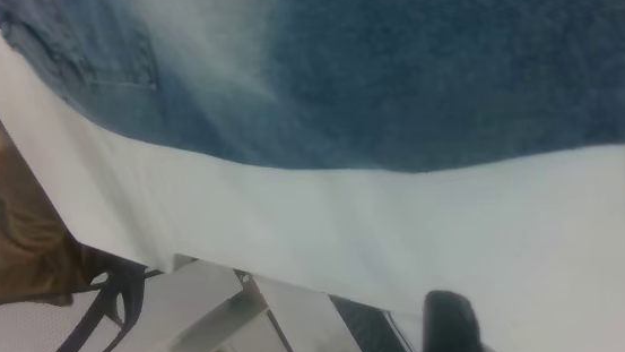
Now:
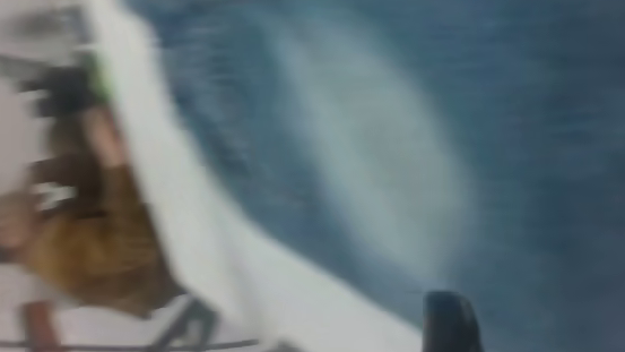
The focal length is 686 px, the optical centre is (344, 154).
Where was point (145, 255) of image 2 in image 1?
[51, 237]
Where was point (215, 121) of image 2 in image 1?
[44, 25]
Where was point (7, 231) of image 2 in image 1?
out of view
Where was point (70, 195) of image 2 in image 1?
out of view
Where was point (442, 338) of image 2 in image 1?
on the gripper
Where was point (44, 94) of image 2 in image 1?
out of view
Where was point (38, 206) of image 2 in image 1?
out of view
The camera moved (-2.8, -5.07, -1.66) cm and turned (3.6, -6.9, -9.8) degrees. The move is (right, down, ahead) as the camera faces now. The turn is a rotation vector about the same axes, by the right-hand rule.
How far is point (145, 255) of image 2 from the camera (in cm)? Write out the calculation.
Same point in image 1: (51, 237)
Lens distortion: small
With the camera's turn undone = (51, 237) rotated by (-3.6, 6.9, 9.8) degrees = (129, 234)
Disparity in y = 234 - 255 = -21 px
Pixels from centre = 234 - 154 = 80 px
Depth = (focal length * move down - pixels from centre * move ahead) / disparity = (686 * (-5.07) - 80 * (-1.66)) / (-21) = (-3478.02 - (-132.8)) / (-21) = -3345.22 / (-21) = 159.3 cm
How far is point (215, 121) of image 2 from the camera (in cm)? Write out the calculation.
Same point in image 1: (44, 25)
Lens distortion: small
With the camera's turn undone = (44, 25) rotated by (-3.6, 6.9, 9.8) degrees = (161, 34)
Disparity in y = 34 - 121 = -87 px
Pixels from centre = 34 - 154 = -120 px
Depth = (focal length * move down - pixels from centre * move ahead) / disparity = (686 * (-5.07) - (-120) * (-1.66)) / (-87) = (-3478.02 - 199.2) / (-87) = -3677.22 / (-87) = 42.3 cm
